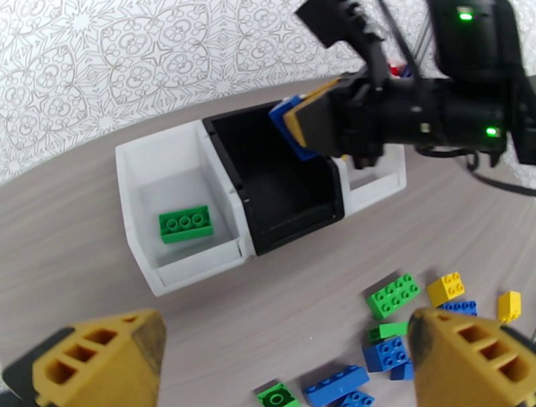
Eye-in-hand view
The straight-line distance between the gripper tips and the blue brick at column 386, row 355 is 21 centimetres.
To reach the yellow brick at column 445, row 288, the hand has to go right.
The approach-axis offset between the TCP and the green brick at column 388, row 300 is 14 centimetres.
The lateral move that lines the hand up with the green brick at column 388, row 300 is 12 centimetres to the right.
